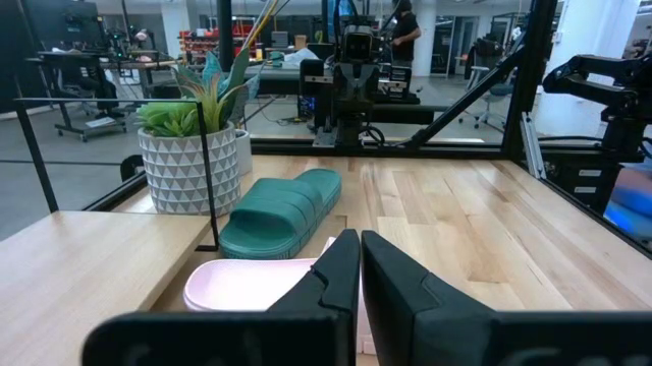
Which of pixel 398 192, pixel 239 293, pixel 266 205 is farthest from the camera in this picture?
pixel 398 192

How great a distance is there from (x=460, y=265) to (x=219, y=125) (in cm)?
39.1

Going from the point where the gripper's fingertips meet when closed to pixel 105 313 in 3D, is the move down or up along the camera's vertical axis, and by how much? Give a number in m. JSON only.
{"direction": "down", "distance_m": 0.088}

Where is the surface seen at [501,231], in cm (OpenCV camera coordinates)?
(24.0, 6.3, 45.7)

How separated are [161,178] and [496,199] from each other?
1.716 feet

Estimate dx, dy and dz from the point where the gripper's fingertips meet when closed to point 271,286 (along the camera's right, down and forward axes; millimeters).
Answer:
(-69, 83, 226)

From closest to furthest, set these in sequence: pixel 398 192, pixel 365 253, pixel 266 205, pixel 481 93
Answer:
pixel 365 253
pixel 266 205
pixel 398 192
pixel 481 93

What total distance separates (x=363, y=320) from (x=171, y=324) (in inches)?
10.18

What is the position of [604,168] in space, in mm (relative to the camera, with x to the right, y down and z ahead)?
(579, -38, 686)

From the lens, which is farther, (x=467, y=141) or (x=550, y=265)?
(x=467, y=141)

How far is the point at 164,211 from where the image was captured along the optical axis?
1.591ft

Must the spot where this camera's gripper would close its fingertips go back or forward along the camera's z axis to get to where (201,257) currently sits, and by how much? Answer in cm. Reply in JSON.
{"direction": "forward", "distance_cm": 30.7}

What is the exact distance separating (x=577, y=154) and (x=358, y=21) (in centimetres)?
53.2

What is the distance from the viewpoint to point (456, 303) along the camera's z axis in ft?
0.199

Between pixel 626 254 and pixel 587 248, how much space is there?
4.0 cm

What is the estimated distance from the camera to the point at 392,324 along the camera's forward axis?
0.070 metres

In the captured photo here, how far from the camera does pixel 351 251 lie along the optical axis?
0.086 meters

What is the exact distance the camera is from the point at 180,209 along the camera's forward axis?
0.477m

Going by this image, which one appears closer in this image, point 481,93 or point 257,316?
point 257,316

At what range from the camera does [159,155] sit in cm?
45.3

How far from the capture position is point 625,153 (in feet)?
2.205

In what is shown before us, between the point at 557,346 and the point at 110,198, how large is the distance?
0.640 m

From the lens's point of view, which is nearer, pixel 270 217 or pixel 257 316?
pixel 257 316

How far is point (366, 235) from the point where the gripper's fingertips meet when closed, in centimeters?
1.0

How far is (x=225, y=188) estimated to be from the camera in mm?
491

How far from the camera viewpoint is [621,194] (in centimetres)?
72.3

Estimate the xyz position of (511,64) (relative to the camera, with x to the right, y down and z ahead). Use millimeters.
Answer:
(378, -252, 676)
